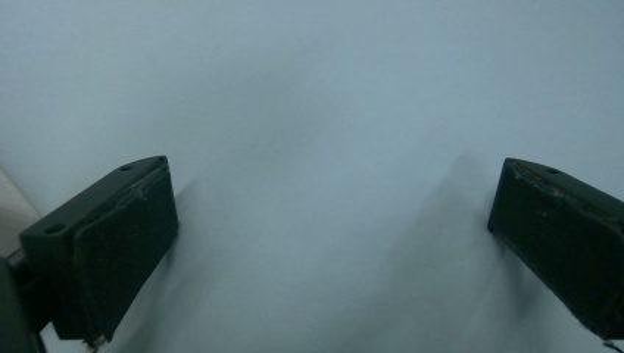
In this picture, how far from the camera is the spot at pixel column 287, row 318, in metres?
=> Around 0.087 m.
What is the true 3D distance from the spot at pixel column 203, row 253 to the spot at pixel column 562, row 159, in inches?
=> About 4.8 in, straight-line.
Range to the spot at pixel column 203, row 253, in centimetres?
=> Around 9.4 cm.
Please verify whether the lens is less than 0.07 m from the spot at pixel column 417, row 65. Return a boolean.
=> False
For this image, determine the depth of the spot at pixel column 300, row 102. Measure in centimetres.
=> That's 11.4 cm.
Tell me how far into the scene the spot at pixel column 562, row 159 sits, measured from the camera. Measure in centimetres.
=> Looks like 10.7 cm.
